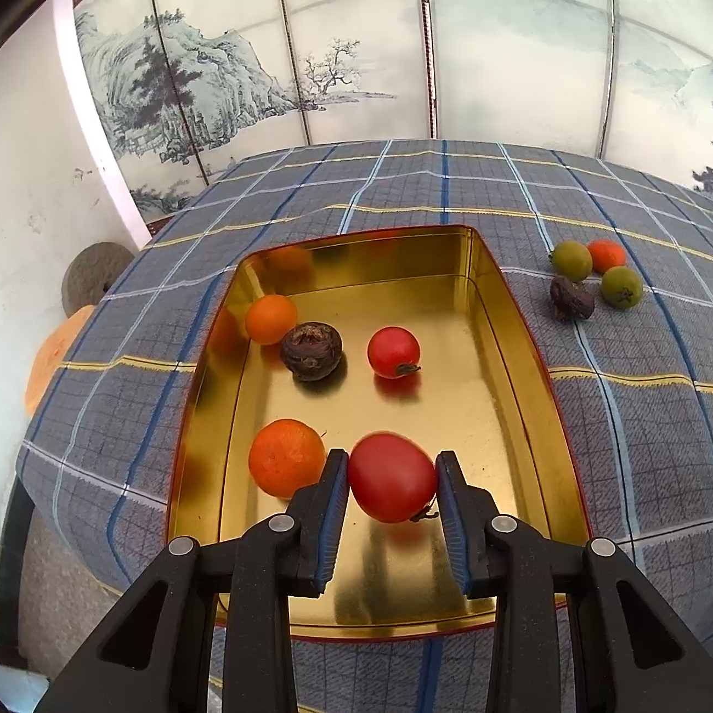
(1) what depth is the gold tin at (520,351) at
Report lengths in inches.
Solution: I'd say 7 inches.
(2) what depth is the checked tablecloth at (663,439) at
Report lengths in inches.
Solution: I'd say 6 inches.
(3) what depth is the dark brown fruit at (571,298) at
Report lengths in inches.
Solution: I'd say 8 inches.
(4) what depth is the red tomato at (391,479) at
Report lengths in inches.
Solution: I'd say 4 inches.
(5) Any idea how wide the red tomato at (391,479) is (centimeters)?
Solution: Maybe 3 centimeters.
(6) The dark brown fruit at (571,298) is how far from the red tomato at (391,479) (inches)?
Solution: It comes to 7 inches.
